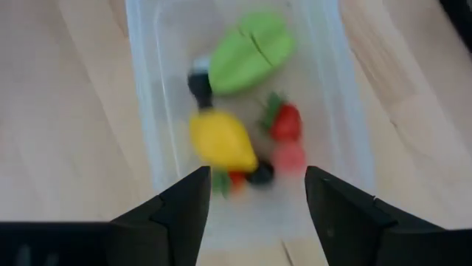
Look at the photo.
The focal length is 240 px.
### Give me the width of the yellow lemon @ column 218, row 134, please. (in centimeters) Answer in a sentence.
The real width of the yellow lemon @ column 218, row 134 is roughly 4.0cm.

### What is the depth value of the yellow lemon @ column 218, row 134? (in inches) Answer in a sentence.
The yellow lemon @ column 218, row 134 is at a depth of 6.9in.

